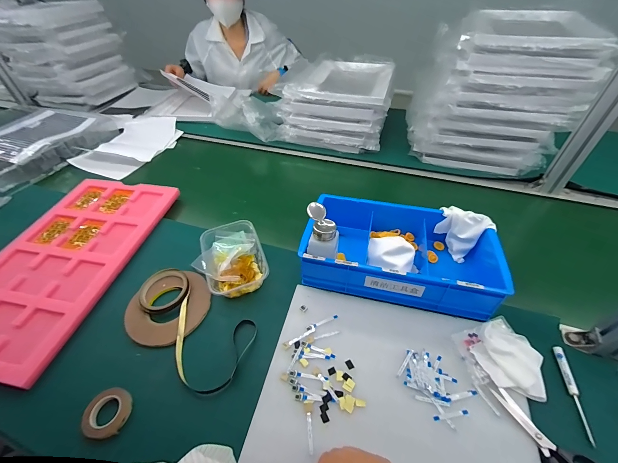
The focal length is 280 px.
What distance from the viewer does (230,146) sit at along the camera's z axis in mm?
1030

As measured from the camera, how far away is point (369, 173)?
93.3 centimetres

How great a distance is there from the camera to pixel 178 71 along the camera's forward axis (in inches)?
46.40

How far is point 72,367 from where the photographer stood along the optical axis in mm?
501

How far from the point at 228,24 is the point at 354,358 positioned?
1.315 metres

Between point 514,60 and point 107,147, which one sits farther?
point 107,147

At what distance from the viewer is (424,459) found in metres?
0.369

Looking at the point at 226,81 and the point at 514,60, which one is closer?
the point at 514,60

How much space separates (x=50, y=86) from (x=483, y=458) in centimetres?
173.5

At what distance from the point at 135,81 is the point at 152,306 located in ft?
4.243

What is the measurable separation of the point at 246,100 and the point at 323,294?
699 millimetres

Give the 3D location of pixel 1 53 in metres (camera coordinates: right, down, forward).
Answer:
(-1.268, -0.737, 1.172)

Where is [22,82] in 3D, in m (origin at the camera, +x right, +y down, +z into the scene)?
(-1.268, -0.659, 1.255)

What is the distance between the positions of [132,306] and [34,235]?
40.3 centimetres

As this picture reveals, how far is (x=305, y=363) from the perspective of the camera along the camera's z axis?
18.08 inches

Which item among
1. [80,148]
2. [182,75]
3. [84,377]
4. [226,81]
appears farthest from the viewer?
[226,81]

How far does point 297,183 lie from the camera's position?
1041 mm

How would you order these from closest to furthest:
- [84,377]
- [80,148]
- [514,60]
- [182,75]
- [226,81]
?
[84,377]
[514,60]
[80,148]
[182,75]
[226,81]

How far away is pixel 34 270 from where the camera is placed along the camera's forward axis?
2.076 ft

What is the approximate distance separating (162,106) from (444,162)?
1110 mm

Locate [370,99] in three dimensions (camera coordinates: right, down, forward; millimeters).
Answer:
(175, -376, 805)

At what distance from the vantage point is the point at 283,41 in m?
1.264

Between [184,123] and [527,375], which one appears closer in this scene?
[527,375]
